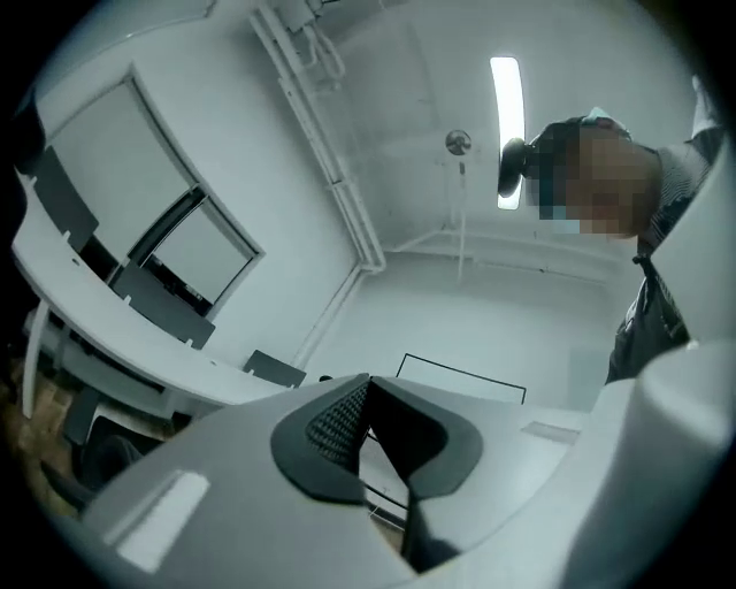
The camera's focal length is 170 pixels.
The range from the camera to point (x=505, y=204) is 1.21 metres.
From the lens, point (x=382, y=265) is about 2.56 metres away.
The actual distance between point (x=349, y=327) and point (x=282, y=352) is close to 0.98 metres.
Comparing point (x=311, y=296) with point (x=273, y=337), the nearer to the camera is point (x=273, y=337).
